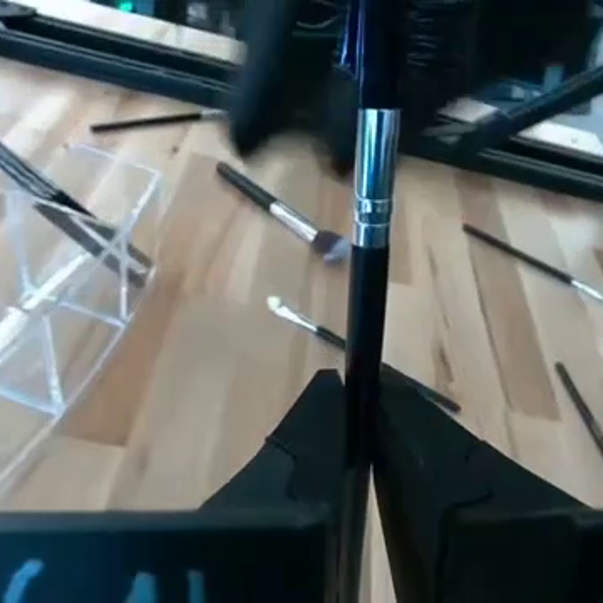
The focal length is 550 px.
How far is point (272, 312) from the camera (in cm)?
37.0
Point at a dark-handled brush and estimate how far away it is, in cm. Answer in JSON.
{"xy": [327, 242], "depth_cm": 42.9}
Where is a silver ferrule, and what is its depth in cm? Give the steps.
Pixel: (379, 119)
Edge pixels: (368, 247), (380, 109)
Span in the image = √((380 - 368)² + (247 - 109)²) = 139 px
Physical span ≈ 2.2 cm
Depth = focal length · physical span / span in the image = 550 · 2.2 / 139 = 8.7 cm
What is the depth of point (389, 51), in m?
0.08
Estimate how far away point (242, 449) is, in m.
0.29
